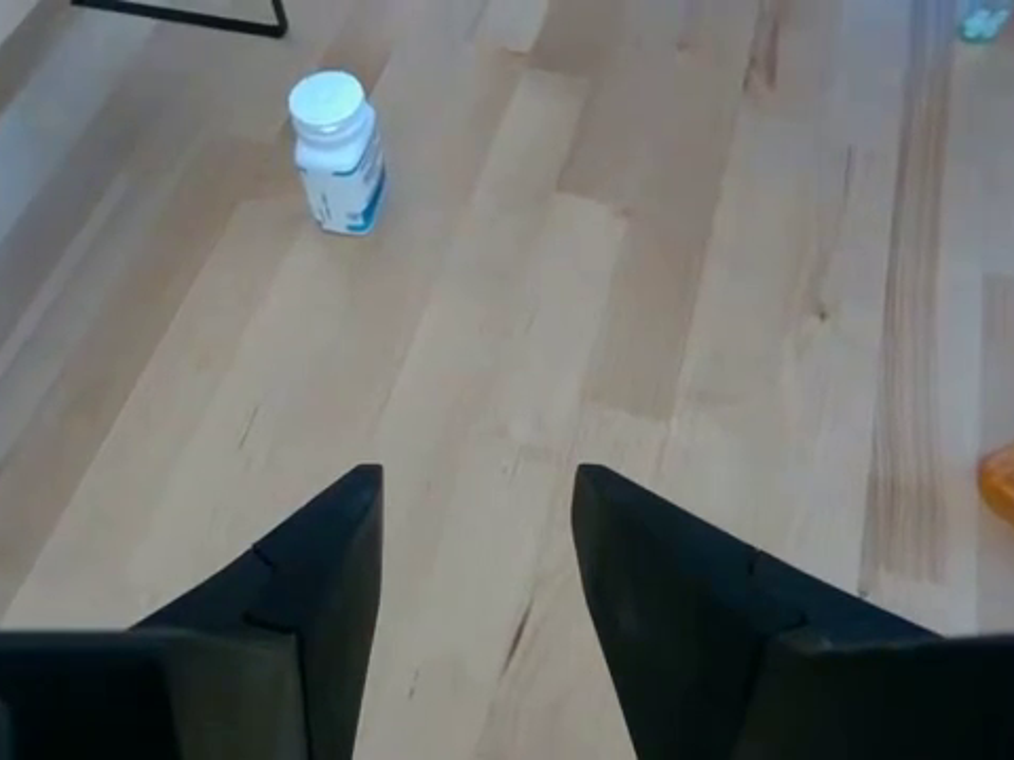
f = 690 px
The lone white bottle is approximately 4.8 centimeters in width.
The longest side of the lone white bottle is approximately 9.0 centimeters.
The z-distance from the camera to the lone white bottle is 36.1 centimeters.
